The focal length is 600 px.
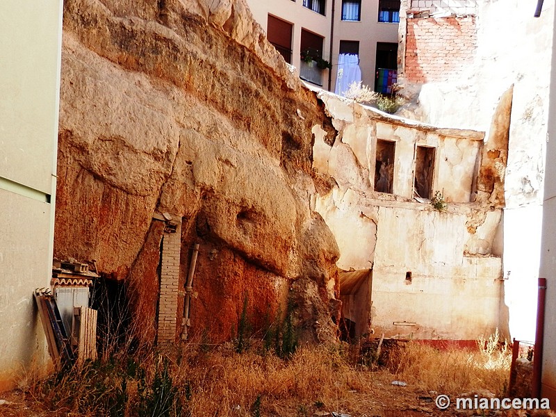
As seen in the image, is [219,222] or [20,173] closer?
[20,173]

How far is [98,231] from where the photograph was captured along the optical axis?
30.7ft

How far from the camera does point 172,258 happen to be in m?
10.5

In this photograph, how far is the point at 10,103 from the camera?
7148 millimetres

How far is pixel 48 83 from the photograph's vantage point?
8.03m

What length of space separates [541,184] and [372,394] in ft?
26.9

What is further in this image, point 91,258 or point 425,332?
point 425,332

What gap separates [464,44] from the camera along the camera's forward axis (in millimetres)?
20672

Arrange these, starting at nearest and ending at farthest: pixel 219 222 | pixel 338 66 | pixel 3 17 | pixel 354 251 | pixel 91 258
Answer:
pixel 3 17, pixel 91 258, pixel 219 222, pixel 354 251, pixel 338 66

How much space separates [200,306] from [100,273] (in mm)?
2275

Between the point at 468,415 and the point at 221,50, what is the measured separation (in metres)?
8.22

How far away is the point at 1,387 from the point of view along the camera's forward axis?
675 cm

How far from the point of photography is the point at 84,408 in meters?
6.62

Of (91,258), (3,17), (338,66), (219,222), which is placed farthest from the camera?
(338,66)

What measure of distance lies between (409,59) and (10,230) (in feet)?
56.8

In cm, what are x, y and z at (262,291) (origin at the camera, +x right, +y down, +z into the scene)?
(-31, 165, 1193)

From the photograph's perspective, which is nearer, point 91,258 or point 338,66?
point 91,258

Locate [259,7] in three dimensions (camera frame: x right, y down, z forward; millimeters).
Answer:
(-733, -8009, 23922)

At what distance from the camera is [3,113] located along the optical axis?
6.98 meters

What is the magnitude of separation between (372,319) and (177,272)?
645 cm

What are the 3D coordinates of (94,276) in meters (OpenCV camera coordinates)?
(-2.81, 1.05, 9.20)

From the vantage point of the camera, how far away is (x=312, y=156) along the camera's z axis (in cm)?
1431

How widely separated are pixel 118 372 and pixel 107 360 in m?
0.30
